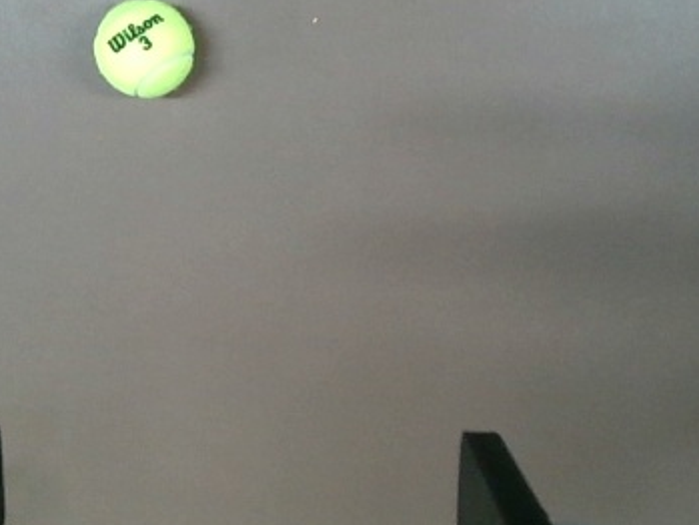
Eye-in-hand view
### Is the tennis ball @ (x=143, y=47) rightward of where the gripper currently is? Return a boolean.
false

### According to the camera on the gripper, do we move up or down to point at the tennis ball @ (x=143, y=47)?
up

